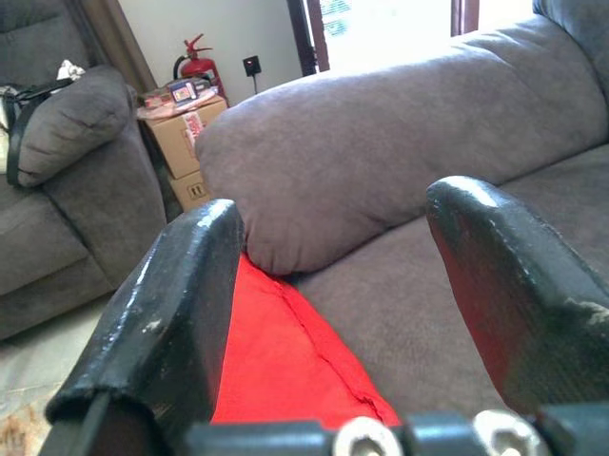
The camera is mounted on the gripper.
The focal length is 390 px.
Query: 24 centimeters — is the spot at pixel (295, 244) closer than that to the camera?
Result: No
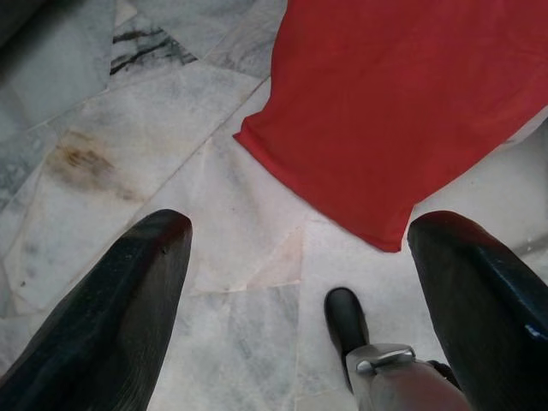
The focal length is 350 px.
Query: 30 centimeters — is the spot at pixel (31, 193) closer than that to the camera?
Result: No
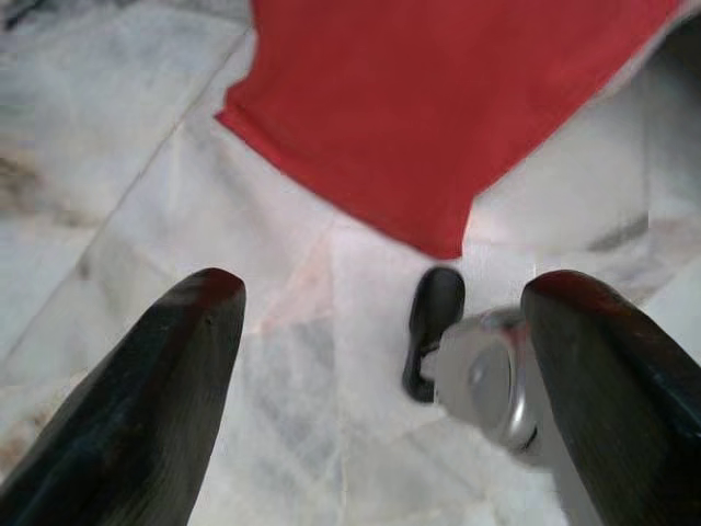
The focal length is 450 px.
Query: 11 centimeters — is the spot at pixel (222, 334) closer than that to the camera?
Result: Yes
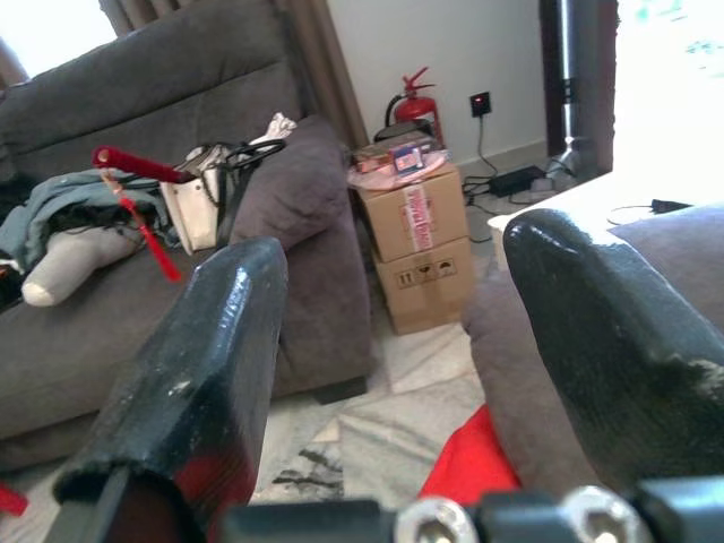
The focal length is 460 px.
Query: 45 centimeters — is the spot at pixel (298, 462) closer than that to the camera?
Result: No
